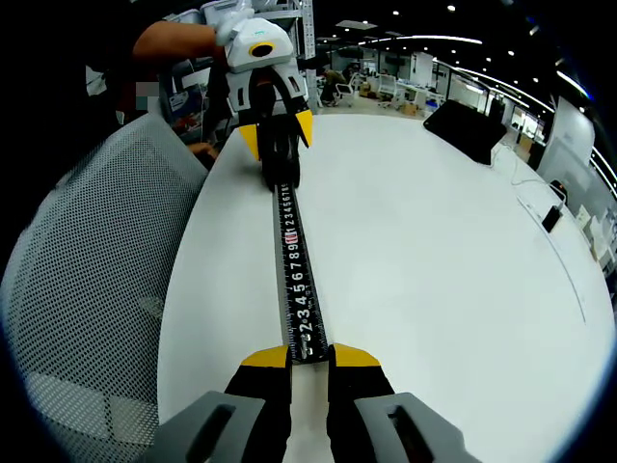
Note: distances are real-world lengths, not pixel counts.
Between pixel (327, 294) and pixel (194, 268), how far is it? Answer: about 129 mm
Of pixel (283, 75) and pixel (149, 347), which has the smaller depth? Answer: pixel (149, 347)
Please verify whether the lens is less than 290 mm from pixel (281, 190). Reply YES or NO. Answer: YES
